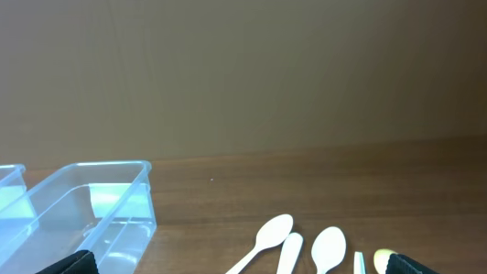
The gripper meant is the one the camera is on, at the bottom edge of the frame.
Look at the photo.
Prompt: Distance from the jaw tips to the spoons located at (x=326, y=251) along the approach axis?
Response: Close to 0.195 m.

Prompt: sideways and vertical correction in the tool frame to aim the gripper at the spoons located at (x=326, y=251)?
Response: Shift 0.097 m right and 0.168 m down.

